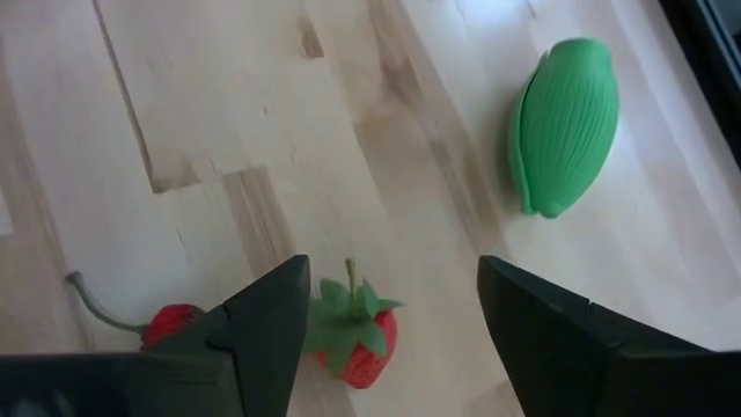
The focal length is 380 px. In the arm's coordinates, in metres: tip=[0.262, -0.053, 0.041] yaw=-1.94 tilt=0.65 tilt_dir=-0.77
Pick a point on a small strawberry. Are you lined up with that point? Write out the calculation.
Small strawberry: pixel (356, 343)
Spot straight below the gripper: (352, 281)
Offset right in the image ≈ -0.007 m
Offset up in the image ≈ -0.022 m
Image right, in the arm's axes = (cos(yaw), sin(yaw)) = (cos(-1.94), sin(-1.94)) = (-0.361, -0.933)
Image up, in the arm's axes = (-sin(yaw), cos(yaw)) = (0.933, -0.361)
Move = offset right × image right + offset up × image up = -0.007 × (-0.361, -0.933) + (-0.022) × (0.933, -0.361) = (-0.018, 0.014) m
New position = tip + move = (0.262, -0.053) + (-0.018, 0.014) = (0.244, -0.039) m
Distance to move = √((-0.018)² + 0.014²) = 0.023 m
Lined up (within 0.02 m)? 0.023 ≥ 0.02, so no
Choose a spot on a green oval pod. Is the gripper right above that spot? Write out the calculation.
Green oval pod: pixel (565, 125)
Spot straight below the gripper: (352, 281)
Offset right in the image ≈ 0.095 m
Offset up in the image ≈ 0.072 m
Image right, in the arm's axes = (cos(yaw), sin(yaw)) = (cos(-1.94), sin(-1.94)) = (-0.361, -0.933)
Image up, in the arm's axes = (-sin(yaw), cos(yaw)) = (0.933, -0.361)
Move = offset right × image right + offset up × image up = 0.095 × (-0.361, -0.933) + 0.072 × (0.933, -0.361) = (0.033, -0.115) m
New position = tip + move = (0.262, -0.053) + (0.033, -0.115) = (0.295, -0.168) m
Distance to move = √(0.033² + (-0.115)²) = 0.120 m
Lined up (within 0.02 m)? 0.120 ≥ 0.02, so no
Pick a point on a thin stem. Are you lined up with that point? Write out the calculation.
Thin stem: pixel (100, 313)
Spot straight below the gripper: (352, 281)
Offset right in the image ≈ -0.092 m
Offset up in the image ≈ -0.013 m
Image right, in the arm's axes = (cos(yaw), sin(yaw)) = (cos(-1.94), sin(-1.94)) = (-0.361, -0.933)
Image up, in the arm's axes = (-sin(yaw), cos(yaw)) = (0.933, -0.361)
Move = offset right × image right + offset up × image up = -0.092 × (-0.361, -0.933) + (-0.013) × (0.933, -0.361) = (0.021, 0.091) m
New position = tip + move = (0.262, -0.053) + (0.021, 0.091) = (0.283, 0.038) m
Distance to move = √(0.021² + 0.091²) = 0.093 m
Lined up (within 0.02 m)? 0.093 ≥ 0.02, so no
